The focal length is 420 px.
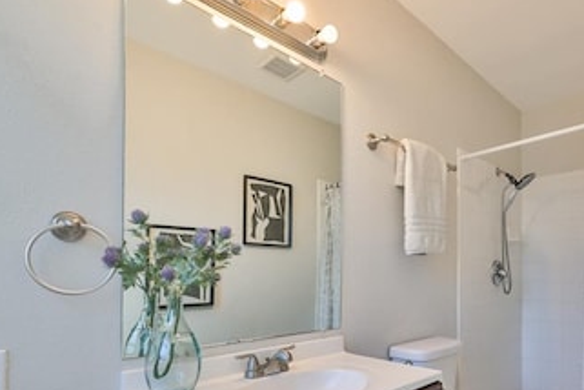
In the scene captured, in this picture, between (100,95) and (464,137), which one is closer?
(100,95)

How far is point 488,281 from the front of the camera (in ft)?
8.08

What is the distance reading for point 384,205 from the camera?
1859 mm

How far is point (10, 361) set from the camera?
997 millimetres

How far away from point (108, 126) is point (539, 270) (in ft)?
9.38

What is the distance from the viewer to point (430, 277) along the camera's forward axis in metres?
2.04

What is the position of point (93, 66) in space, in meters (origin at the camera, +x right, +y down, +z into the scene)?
(-0.48, -0.31, 1.19)

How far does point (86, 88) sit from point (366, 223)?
109 centimetres

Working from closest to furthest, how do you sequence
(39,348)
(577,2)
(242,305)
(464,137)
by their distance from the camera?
(39,348) → (242,305) → (577,2) → (464,137)

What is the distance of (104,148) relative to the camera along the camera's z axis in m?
1.18

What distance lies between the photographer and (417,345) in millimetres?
1800

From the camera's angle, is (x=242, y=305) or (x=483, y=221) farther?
(x=483, y=221)

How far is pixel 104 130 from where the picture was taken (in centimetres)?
118

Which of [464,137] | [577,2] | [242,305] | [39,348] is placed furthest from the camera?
[464,137]

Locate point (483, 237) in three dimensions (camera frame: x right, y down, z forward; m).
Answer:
(1.22, 0.27, 2.46)

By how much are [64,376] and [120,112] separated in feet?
2.20

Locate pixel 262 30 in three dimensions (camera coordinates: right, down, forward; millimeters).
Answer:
(-75, -548, 1523)

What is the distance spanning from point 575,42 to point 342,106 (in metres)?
1.51

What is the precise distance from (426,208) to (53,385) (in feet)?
4.97

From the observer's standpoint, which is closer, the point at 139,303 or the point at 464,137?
the point at 139,303

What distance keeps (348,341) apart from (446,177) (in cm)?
104

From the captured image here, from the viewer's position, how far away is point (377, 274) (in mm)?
1780

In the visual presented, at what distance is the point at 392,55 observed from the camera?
2.00 meters
